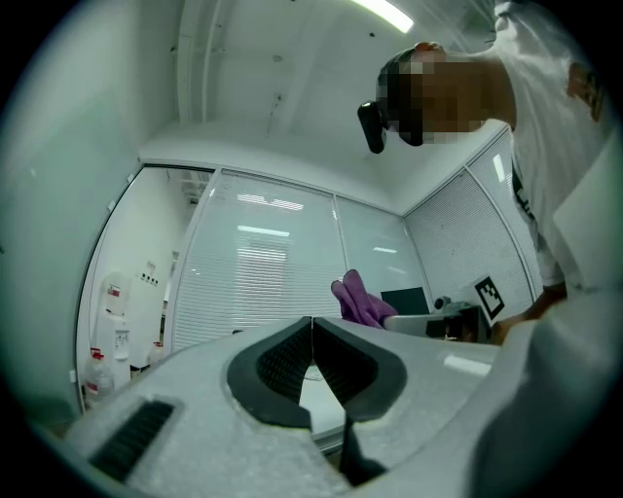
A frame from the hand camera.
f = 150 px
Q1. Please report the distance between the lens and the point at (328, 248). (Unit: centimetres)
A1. 133.6 centimetres.

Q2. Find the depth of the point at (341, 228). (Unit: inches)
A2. 59.4 inches.

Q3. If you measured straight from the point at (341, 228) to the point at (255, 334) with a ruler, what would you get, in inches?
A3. 58.9 inches.

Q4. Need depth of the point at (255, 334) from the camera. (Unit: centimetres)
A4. 7.3 centimetres.

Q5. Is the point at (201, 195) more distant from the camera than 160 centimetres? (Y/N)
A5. Y.

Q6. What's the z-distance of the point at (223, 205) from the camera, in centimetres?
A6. 110.5 centimetres.

